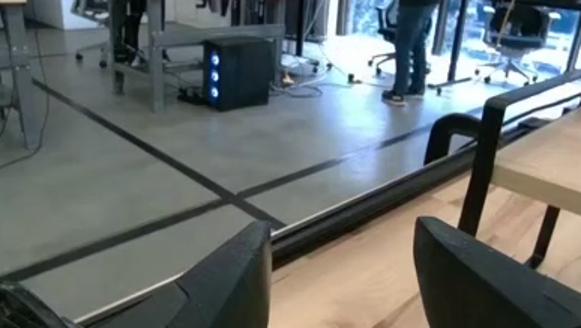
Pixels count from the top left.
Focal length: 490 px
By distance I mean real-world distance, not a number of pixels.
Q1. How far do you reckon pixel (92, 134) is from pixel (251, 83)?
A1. 1.14 meters

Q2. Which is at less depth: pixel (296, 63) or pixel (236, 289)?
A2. pixel (236, 289)

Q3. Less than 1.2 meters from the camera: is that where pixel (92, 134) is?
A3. no

